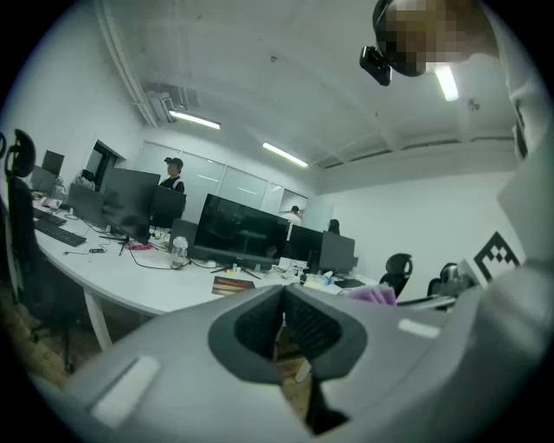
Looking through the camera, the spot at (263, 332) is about 0.076m away.
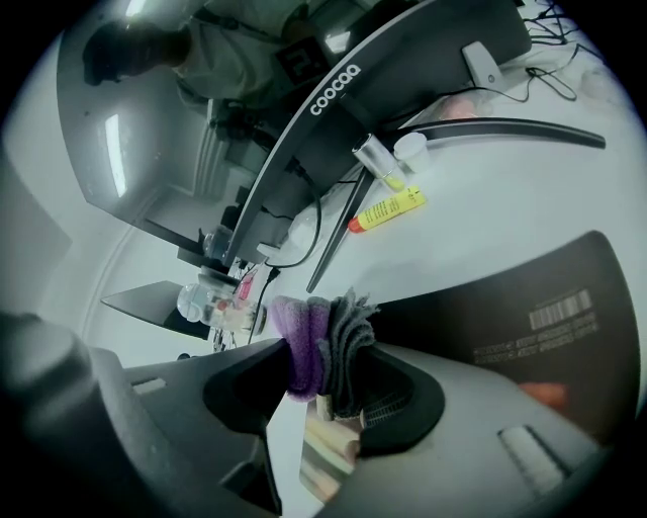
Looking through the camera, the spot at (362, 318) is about 0.091m away.
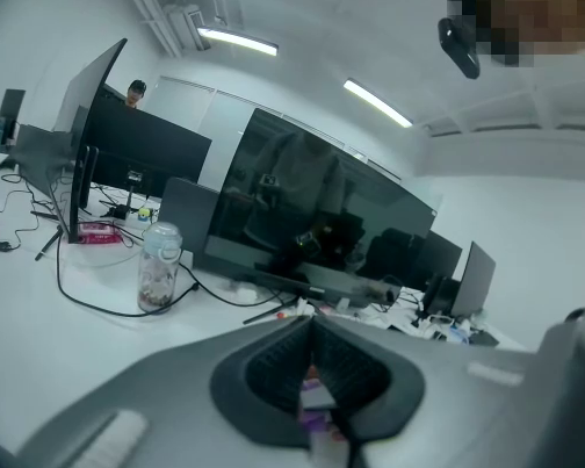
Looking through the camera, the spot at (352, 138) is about 2.820m away.
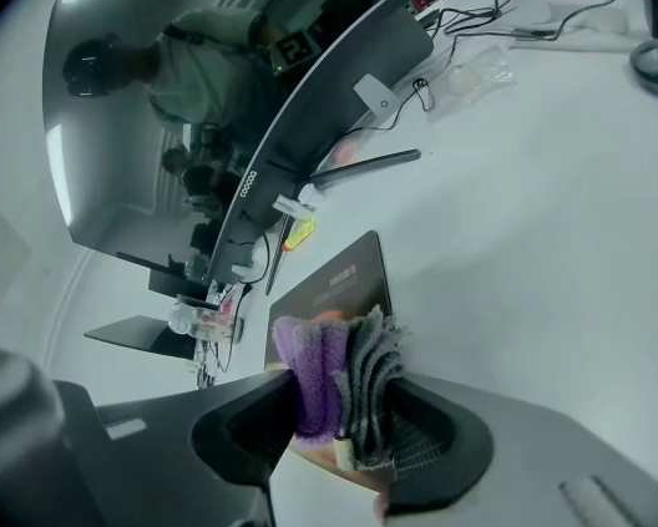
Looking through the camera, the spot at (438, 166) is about 0.129m away.
